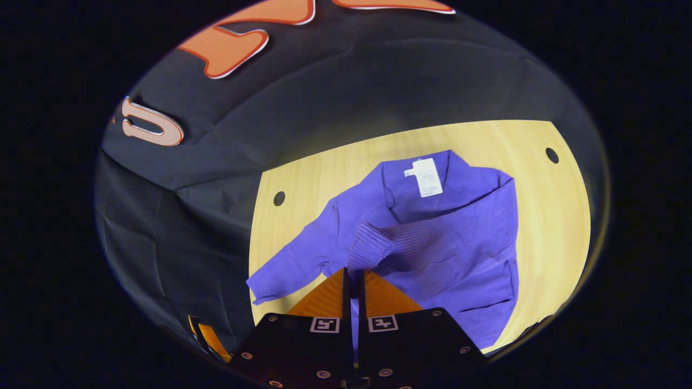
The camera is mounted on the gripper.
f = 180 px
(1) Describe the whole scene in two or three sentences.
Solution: A purple garment with a white tag at its neck is spread out on a light wooden table, with one sleeve reaching out to the left. A black and orange gripper with square printed markers reaches in from the bottom. Behind the table hangs dark fabric with large orange letters, and the round fisheye view is surrounded by black.
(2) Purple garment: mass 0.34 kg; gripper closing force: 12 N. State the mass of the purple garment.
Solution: 0.34 kg
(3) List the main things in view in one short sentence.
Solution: A purple garment with a white tag, a light wooden table, a black cloth backdrop with orange letters, and a black and orange gripper are in view.
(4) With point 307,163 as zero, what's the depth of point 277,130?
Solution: Around -195 millimetres.
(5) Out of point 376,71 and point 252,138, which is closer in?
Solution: Point 376,71.
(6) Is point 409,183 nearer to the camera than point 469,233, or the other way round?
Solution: Point 469,233.
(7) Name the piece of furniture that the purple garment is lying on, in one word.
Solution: Table
